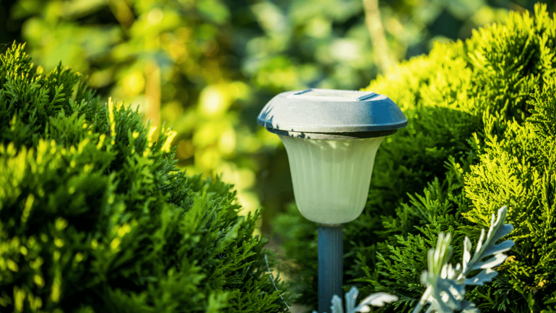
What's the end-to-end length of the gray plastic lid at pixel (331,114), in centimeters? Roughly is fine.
I'd guess 12 centimeters.
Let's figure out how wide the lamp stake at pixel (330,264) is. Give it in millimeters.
Probably around 22 millimeters.
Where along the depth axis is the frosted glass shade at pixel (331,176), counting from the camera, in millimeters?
Maybe 442 millimeters.
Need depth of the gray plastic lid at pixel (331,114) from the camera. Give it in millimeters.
Estimated at 407 millimeters.
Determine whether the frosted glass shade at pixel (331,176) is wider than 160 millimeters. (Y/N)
N
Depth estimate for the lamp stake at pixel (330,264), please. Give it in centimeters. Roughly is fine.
It's roughly 47 centimeters from the lens.
